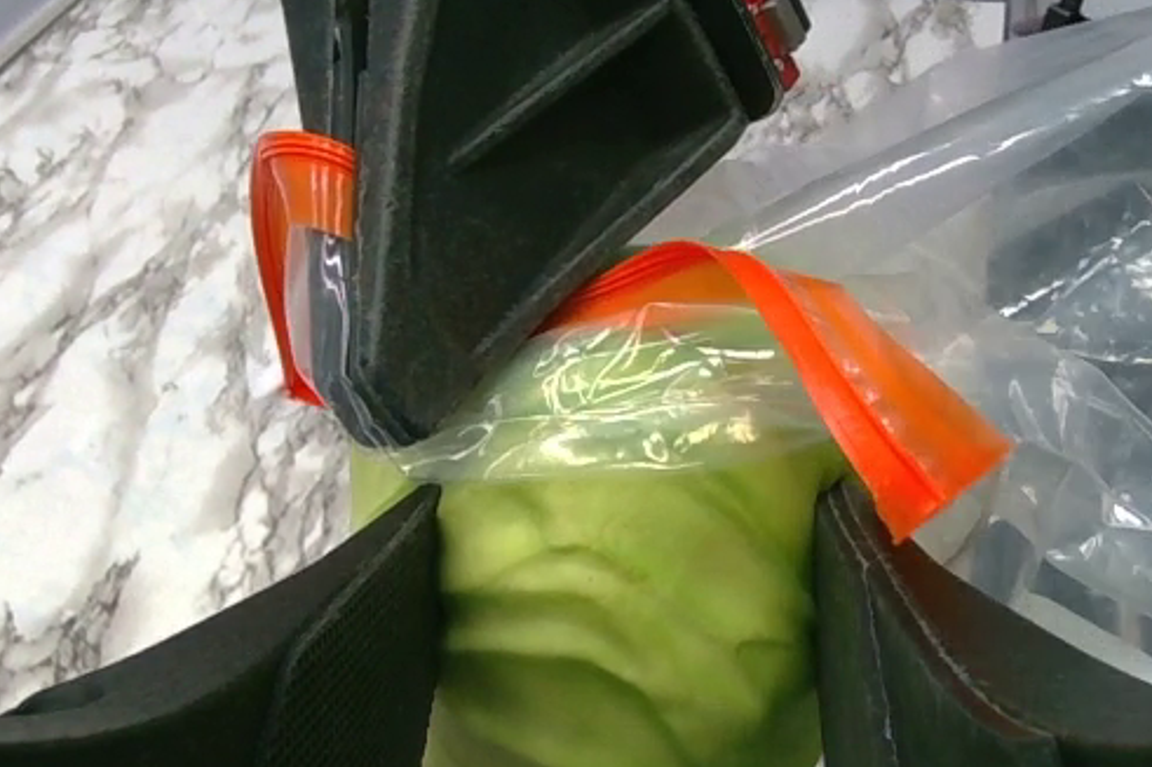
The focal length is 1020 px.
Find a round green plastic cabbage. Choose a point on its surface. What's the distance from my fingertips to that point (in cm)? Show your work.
Where the fingertips would meet: pixel (630, 507), depth ≈ 14.9 cm
Round green plastic cabbage: pixel (625, 737), depth ≈ 12.7 cm
Forward = object depth − fingertip depth = 12.7 − 14.9 = -2.2 cm
Right of the fingertips ≈ 0.0 cm
Down from the fingertips ≈ 2.6 cm
Total distance = √(forward² + right² + down²) = √((-2.2)² + 0.0² + 2.6²) = 3.4 cm
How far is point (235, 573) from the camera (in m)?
0.465
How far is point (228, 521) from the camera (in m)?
0.482
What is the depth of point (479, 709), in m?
0.133
